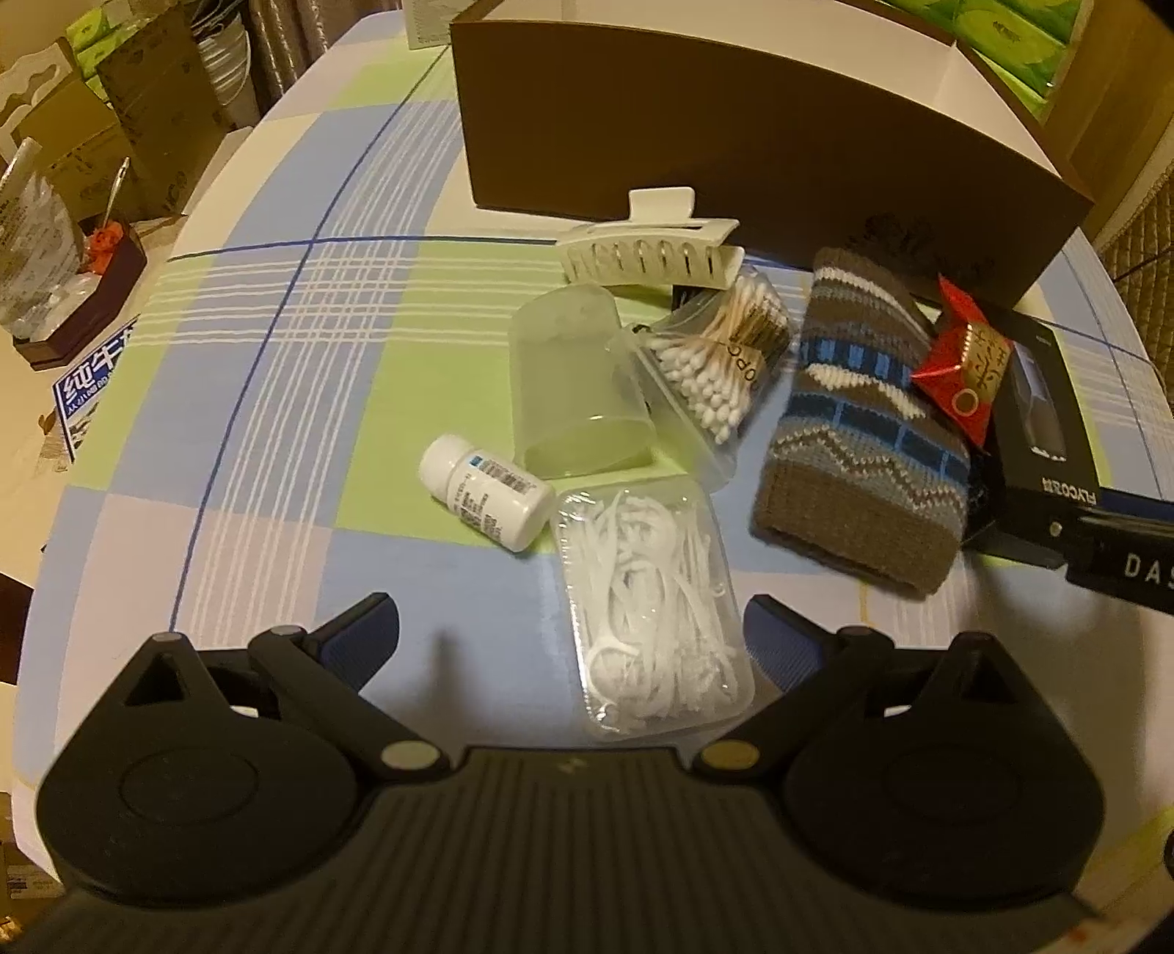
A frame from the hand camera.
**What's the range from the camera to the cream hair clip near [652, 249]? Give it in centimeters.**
23.3

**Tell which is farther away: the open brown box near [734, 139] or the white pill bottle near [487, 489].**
open brown box

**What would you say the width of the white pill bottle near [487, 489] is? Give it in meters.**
0.026

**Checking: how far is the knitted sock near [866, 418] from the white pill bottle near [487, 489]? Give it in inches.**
5.8

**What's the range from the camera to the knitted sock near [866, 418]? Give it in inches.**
7.6

